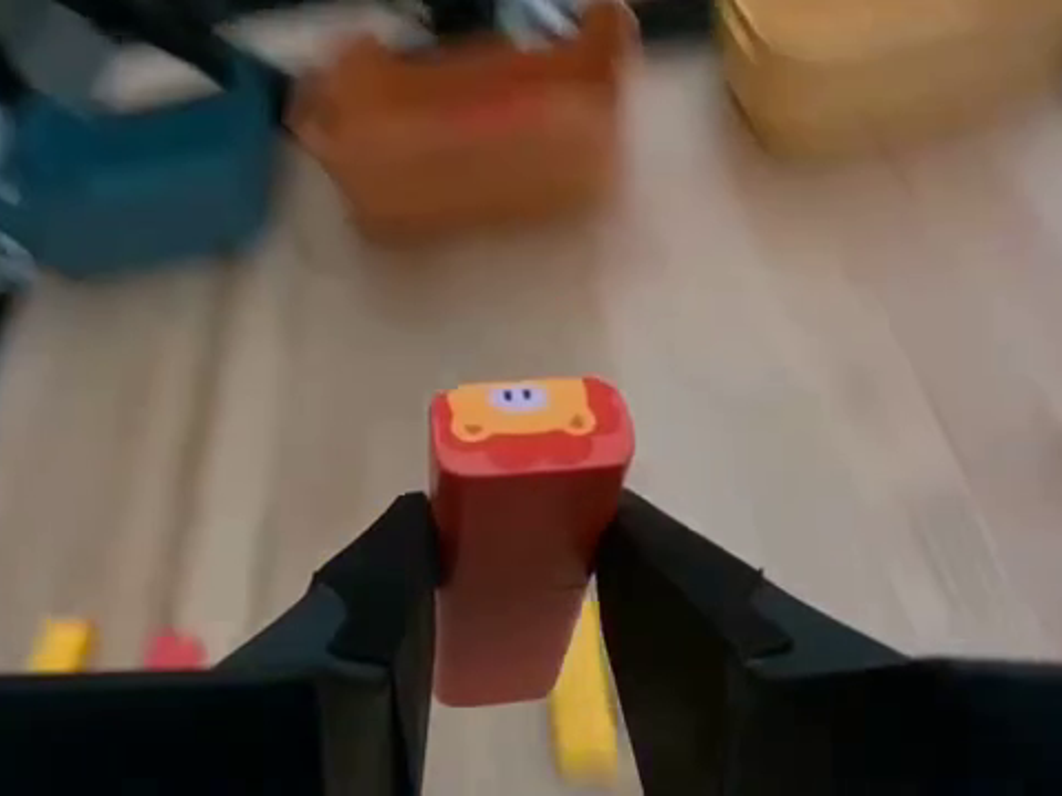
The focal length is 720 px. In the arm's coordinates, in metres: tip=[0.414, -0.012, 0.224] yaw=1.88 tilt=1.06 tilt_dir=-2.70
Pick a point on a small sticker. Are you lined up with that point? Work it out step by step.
Small sticker: at (523, 414)
Where the gripper would land if lowered straight down: (513, 524)
Offset right in the image: about 0.005 m
Offset up in the image: about 0.000 m
Image right, in the arm's axes = (cos(yaw), sin(yaw)) = (cos(1.88), sin(1.88)) = (-0.304, 0.953)
Image up, in the arm's axes = (-sin(yaw), cos(yaw)) = (-0.953, -0.304)
Move = offset right * image right + offset up * image up = 0.005 * (-0.304, 0.953) + 0.000 * (-0.953, -0.304) = (-0.002, 0.005) m
Target = tip + move = (0.414, -0.012) + (-0.002, 0.005) = (0.412, -0.007) m
Length of the move = sqrt((-0.002)^2 + 0.005^2) = 0.005 m
Lined up (within 0.02 m)? 0.005 < 0.02, so yes
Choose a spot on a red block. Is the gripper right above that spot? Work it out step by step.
Red block: at (532, 531)
Where the gripper would land if lowered straight down: (513, 524)
Offset right in the image: about 0.004 m
Offset up in the image: about -0.010 m
Image right, in the arm's axes = (cos(yaw), sin(yaw)) = (cos(1.88), sin(1.88)) = (-0.304, 0.953)
Image up, in the arm's axes = (-sin(yaw), cos(yaw)) = (-0.953, -0.304)
Move = offset right * image right + offset up * image up = 0.004 * (-0.304, 0.953) + (-0.010) * (-0.953, -0.304) = (0.008, 0.007) m
Target = tip + move = (0.414, -0.012) + (0.008, 0.007) = (0.422, -0.005) m
Length of the move = sqrt(0.008^2 + 0.007^2) = 0.011 m
Lined up (within 0.02 m)? 0.011 < 0.02, so yes
